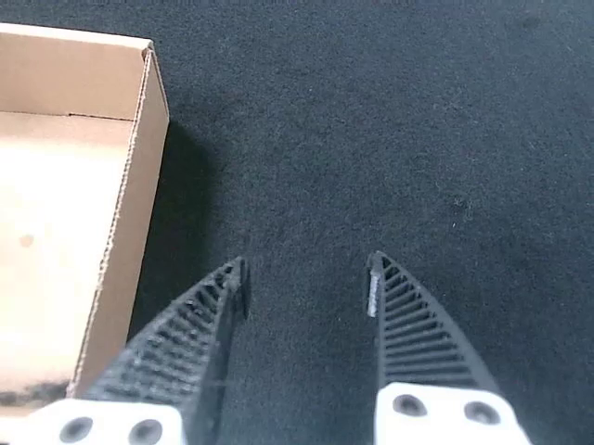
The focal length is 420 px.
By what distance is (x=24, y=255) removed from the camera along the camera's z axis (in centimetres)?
18.6

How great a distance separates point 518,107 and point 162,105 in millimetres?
198

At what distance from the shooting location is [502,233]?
0.209 metres

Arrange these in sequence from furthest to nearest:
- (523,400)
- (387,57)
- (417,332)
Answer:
(387,57), (523,400), (417,332)

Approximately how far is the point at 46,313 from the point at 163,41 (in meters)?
0.163

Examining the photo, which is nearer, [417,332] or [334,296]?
[417,332]

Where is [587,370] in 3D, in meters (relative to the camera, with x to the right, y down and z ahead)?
(0.129, 0.067, 0.183)

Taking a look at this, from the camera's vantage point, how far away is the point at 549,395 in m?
0.177

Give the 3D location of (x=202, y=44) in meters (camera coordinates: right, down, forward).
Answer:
(-0.052, -0.103, 0.249)

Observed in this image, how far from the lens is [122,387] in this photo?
0.285 ft

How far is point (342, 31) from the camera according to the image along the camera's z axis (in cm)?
26.2

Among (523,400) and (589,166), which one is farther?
(589,166)

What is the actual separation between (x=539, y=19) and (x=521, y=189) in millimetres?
139

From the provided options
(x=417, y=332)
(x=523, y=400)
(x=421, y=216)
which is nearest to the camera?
(x=417, y=332)

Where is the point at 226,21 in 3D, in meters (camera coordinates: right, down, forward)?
(-0.040, -0.120, 0.259)

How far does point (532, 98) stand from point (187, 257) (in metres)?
0.216

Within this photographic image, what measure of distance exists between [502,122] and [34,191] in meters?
0.247

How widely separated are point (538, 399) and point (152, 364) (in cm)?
16.4

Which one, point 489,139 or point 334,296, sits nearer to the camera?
point 334,296

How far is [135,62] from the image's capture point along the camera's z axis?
18.0 cm

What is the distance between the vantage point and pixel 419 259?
0.200 metres

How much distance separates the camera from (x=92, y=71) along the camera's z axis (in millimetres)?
187

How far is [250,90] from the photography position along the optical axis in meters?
0.237
